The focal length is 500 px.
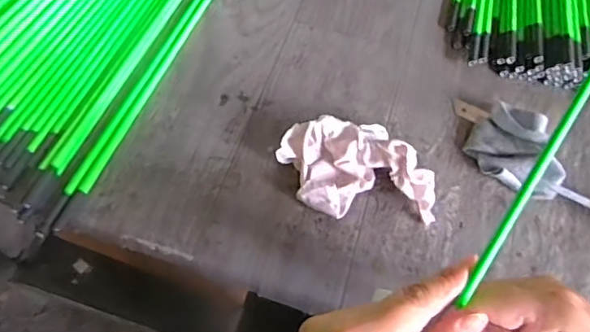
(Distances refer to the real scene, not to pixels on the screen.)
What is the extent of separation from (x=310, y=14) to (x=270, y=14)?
0.043 metres

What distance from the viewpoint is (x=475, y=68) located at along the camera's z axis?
1.690 feet

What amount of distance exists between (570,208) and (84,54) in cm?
46.8

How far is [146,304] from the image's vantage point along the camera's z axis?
3.313 feet

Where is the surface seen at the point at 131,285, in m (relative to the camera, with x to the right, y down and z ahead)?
(-0.331, 0.240, 1.007)

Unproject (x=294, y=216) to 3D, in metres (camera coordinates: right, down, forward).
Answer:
(-0.001, 0.043, 0.423)

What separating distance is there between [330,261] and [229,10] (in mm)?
293

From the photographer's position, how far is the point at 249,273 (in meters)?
0.396

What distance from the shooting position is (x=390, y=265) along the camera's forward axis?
406mm

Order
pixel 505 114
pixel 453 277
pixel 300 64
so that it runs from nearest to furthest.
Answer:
pixel 453 277, pixel 505 114, pixel 300 64

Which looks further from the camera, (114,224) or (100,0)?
(100,0)

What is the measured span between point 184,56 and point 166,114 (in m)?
0.070

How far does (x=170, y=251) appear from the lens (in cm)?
40.2

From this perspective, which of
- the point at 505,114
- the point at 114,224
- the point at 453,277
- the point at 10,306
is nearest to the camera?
the point at 453,277

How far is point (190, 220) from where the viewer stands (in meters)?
0.416

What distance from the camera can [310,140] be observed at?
1.395ft

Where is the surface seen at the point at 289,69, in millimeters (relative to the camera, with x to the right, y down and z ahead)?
(-6, -96, 504)

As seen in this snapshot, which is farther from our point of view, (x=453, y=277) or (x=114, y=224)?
(x=114, y=224)

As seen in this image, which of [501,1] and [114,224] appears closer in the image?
[114,224]

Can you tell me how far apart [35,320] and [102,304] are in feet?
0.790

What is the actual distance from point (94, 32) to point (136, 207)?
0.200 m

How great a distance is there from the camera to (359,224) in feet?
1.386

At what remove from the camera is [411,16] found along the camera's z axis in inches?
21.74
